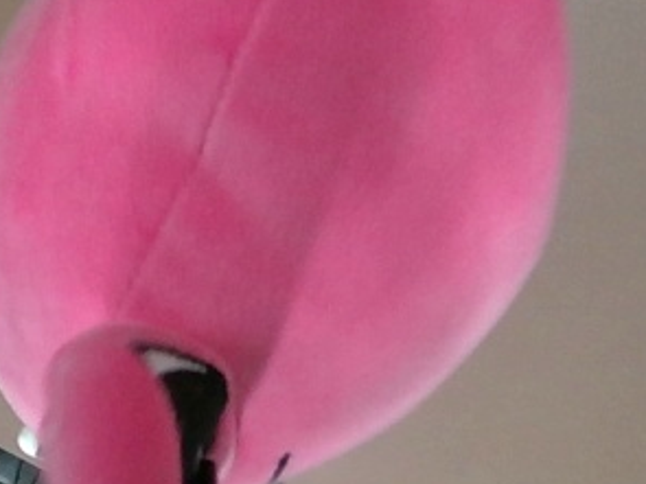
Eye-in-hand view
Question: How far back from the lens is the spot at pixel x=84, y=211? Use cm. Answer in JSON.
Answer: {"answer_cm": 15.6}

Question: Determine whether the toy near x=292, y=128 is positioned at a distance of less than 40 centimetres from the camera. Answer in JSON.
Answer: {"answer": true}

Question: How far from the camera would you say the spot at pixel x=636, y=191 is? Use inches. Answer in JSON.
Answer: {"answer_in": 22.8}

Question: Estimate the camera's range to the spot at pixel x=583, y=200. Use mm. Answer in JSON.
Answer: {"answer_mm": 596}

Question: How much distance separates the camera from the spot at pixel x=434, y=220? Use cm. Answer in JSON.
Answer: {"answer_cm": 18.0}

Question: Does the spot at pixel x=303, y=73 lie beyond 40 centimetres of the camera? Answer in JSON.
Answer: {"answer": false}

